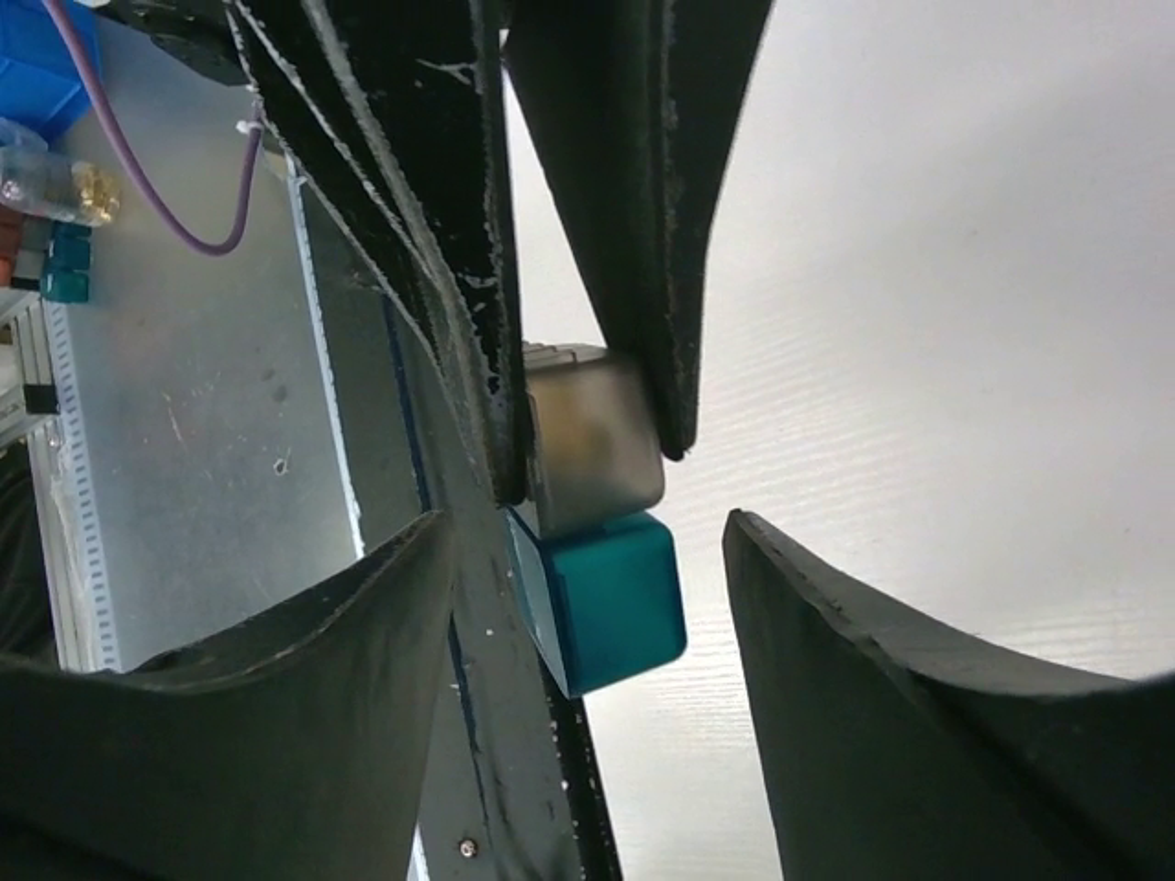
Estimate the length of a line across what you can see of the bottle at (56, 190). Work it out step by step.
Real size ~ 5.5 cm
Edges: (51, 219), (63, 154)
Size in pixels = sqrt((63 - 51)**2 + (219 - 154)**2) = 66 px
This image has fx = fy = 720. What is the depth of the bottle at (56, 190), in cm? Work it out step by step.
Depth = focal length * real size / size in pixels = 720 * 5.5 / 66 = 60.0 cm
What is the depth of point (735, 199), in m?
0.325
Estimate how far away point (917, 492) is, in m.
0.290
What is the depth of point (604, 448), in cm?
11.2
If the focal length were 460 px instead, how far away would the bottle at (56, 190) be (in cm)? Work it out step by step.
Depth = focal length * real size / size in pixels = 460 * 5.5 / 66 = 38.3 cm
